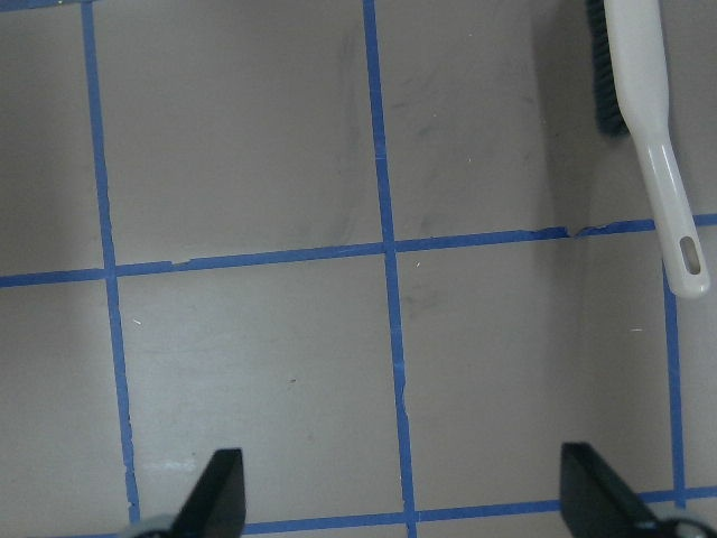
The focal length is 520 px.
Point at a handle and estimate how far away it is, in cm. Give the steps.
Location: (686, 268)
Edge pixels: (653, 138), (693, 297)
Size in pixels = sqrt((693 - 653)**2 + (297 - 138)**2) = 164 px
Real size ~ 12.0 cm
Distance = focal length * real size / size in pixels = 520 * 12.0 / 164 = 38.0 cm
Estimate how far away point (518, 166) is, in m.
0.445
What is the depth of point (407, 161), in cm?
44.6
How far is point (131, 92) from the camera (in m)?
0.444
